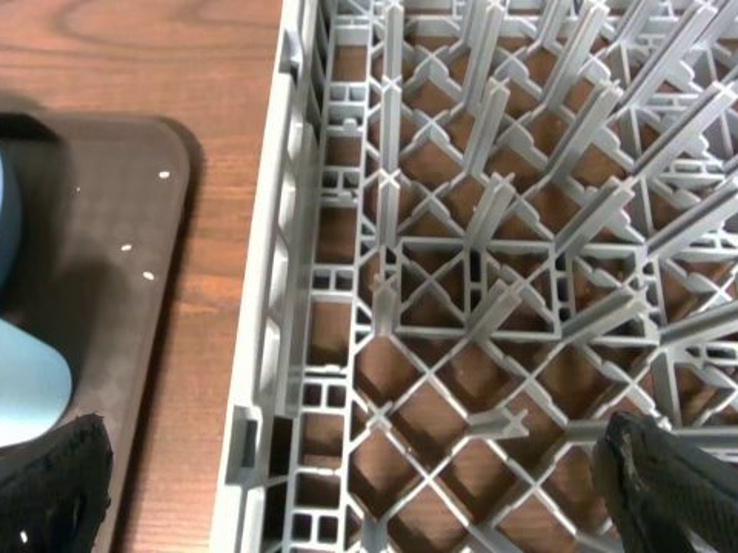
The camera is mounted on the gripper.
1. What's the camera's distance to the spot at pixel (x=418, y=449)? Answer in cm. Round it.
28 centimeters
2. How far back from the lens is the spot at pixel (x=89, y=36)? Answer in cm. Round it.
38 centimeters
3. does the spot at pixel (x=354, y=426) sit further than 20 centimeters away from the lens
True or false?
true
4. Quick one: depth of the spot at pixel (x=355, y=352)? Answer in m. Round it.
0.28 meters
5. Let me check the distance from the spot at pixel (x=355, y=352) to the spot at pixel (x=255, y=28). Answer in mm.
264 millimeters
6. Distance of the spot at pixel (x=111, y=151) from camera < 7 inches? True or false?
false
